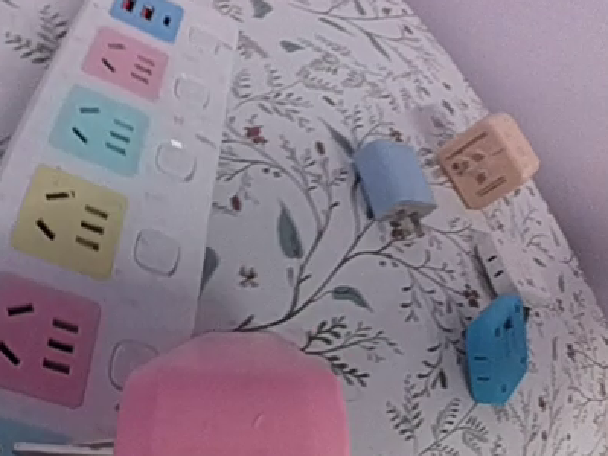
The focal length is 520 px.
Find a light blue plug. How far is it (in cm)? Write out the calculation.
Location: (396, 186)
Endpoints: (378, 141), (407, 215)
Span in the image = sqrt((407 - 378)**2 + (215 - 141)**2) = 79 px
Actual span ~ 4.6 cm
Depth = focal length * actual span / span in the image = 520 * 4.6 / 79 = 30.3 cm
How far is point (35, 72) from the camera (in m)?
0.21
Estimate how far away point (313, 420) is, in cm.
6.8
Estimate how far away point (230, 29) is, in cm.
24.1
